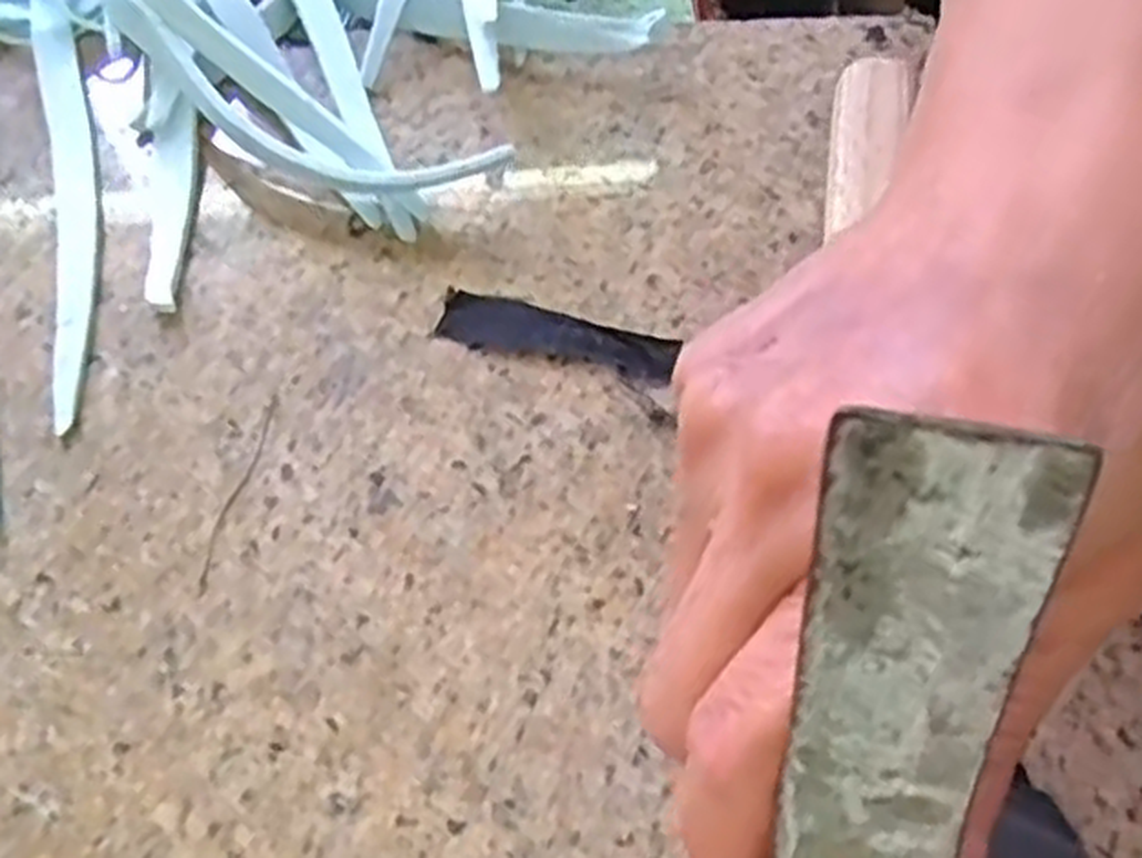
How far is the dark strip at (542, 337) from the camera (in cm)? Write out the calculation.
Edge pixels: (443, 313), (675, 361)
True size ~ 6.2 cm
Size in pixels = sqrt((675 - 443)**2 + (361 - 313)**2) = 237 px
Focal length ~ 1050 px
Distance from the camera = focal length * true size / size in pixels = 1050 * 6.2 / 237 = 27.5 cm
